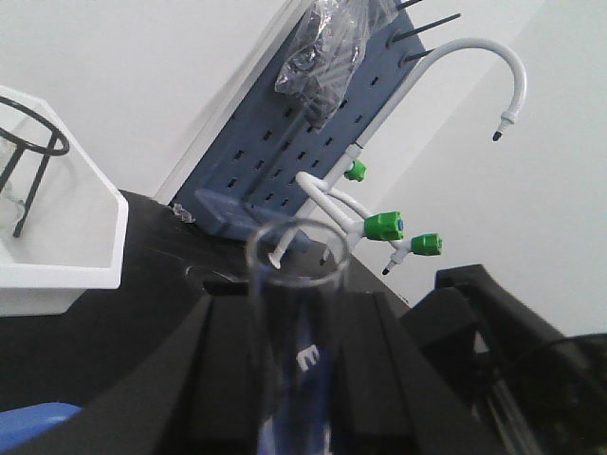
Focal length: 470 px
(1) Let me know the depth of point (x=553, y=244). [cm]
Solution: 122.6 centimetres
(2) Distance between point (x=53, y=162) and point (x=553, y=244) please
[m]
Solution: 1.201 metres
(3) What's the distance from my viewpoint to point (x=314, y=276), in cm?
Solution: 8.3 centimetres
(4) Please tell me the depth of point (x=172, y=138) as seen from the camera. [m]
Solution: 0.751 metres
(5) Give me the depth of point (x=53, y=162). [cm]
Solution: 45.7 centimetres
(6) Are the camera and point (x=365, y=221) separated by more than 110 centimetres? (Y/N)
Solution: N
